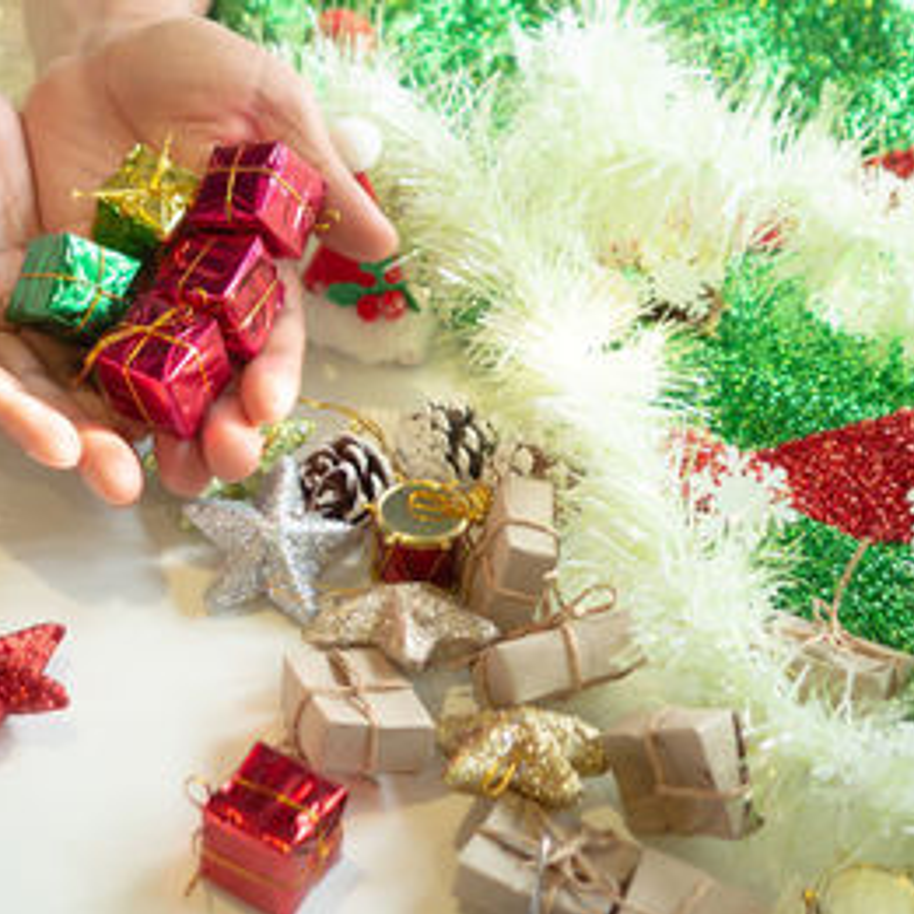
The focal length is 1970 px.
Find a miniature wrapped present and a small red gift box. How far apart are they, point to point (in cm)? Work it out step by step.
Miniature wrapped present: at (565, 870), depth ≈ 60.4 cm
Small red gift box: at (271, 831), depth ≈ 59.5 cm
Difference in the image plane ≈ 9.0 cm
Depth difference = 60.4 − 59.5 = 0.9 cm
Total distance = √(difference in the image plane² + depth difference²) = √(9.0² + 0.9²) = 9.0 cm
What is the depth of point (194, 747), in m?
0.66
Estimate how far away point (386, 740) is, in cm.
63.5
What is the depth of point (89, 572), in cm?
71.1
